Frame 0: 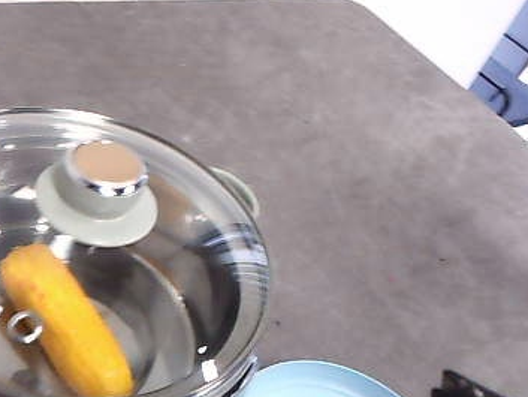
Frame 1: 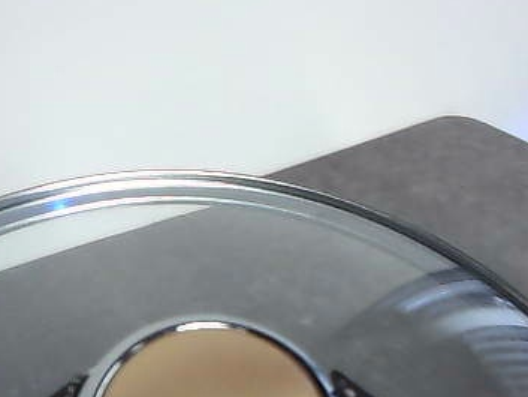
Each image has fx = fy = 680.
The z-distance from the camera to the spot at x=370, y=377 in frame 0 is 0.545 m.
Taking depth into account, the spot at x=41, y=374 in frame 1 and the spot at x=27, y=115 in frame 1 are 0.298 m apart.
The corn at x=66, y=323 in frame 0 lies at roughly 0.409 m from the camera.
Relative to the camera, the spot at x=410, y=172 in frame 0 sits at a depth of 0.866 m.
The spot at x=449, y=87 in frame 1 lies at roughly 1.162 m from the camera.
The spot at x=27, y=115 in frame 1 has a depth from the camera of 0.744 m.
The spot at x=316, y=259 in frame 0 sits 0.680 m from the camera.
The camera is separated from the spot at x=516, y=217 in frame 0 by 0.875 m.
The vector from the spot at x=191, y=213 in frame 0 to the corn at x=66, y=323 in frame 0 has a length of 0.118 m.
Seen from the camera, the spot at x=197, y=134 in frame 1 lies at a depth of 0.896 m.
